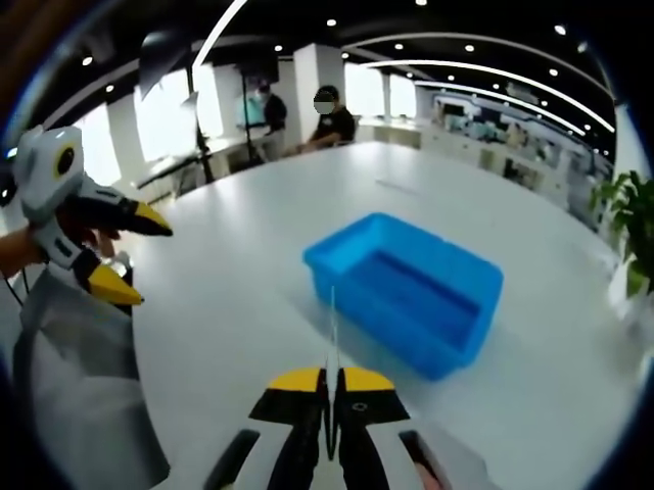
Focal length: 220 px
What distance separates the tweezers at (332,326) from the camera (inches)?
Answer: It's about 7.8 inches away.
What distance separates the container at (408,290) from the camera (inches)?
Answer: It's about 8.8 inches away.
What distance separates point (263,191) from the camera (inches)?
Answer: It's about 19.4 inches away.
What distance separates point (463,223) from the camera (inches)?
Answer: It's about 13.3 inches away.
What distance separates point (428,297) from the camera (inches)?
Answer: It's about 8.4 inches away.
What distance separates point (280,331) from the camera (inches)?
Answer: It's about 7.7 inches away.
